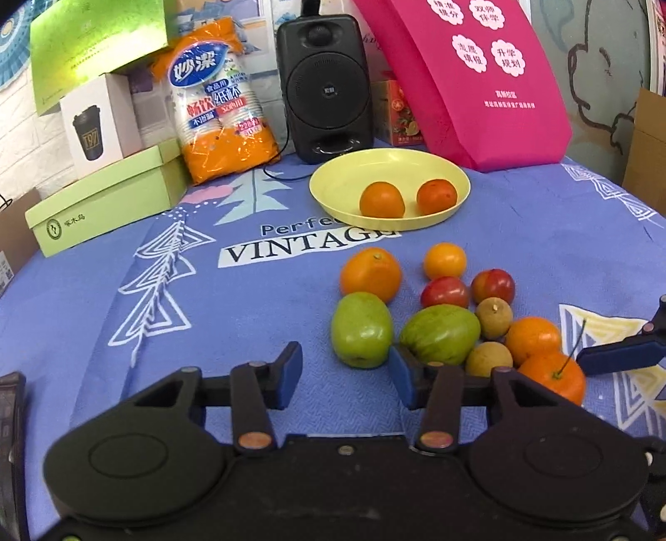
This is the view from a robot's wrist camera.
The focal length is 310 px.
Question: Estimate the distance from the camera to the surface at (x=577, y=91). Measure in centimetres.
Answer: 58.2

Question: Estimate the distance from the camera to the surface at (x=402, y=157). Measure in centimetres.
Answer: 40.1

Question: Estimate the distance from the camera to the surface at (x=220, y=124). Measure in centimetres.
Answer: 40.2

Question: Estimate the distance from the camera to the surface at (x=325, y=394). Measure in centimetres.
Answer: 16.3

